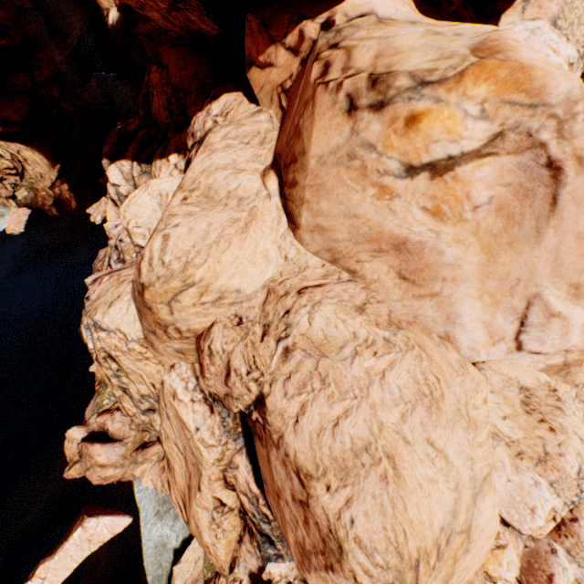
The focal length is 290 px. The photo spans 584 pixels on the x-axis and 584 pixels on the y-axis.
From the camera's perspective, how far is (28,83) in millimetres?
26625

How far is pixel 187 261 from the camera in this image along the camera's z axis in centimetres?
642

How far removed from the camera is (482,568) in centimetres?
490

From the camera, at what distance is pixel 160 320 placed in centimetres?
661

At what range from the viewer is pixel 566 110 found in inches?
162

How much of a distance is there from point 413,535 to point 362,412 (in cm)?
150

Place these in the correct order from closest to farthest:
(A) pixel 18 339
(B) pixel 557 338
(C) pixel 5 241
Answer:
(B) pixel 557 338 < (A) pixel 18 339 < (C) pixel 5 241

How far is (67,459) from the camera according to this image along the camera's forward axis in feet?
40.5

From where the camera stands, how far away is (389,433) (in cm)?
418

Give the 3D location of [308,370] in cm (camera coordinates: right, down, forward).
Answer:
(28, 131, 486)

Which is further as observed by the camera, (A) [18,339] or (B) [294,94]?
(A) [18,339]

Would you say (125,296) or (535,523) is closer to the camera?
(535,523)

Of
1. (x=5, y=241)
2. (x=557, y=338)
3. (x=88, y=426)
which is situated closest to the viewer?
(x=557, y=338)

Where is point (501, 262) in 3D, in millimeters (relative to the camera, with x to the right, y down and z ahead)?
(3564, -505, 4969)

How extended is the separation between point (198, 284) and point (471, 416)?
5450 mm

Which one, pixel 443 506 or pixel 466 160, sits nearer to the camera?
pixel 443 506

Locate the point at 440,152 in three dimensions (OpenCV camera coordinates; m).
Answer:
(2.44, -2.29, 4.80)

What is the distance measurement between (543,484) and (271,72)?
37.6 ft

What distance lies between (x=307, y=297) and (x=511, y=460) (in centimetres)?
437

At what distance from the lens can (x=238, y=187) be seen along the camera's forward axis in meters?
7.44

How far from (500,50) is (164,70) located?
16.8 m

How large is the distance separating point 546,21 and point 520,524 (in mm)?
14397

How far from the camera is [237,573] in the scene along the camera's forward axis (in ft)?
27.2
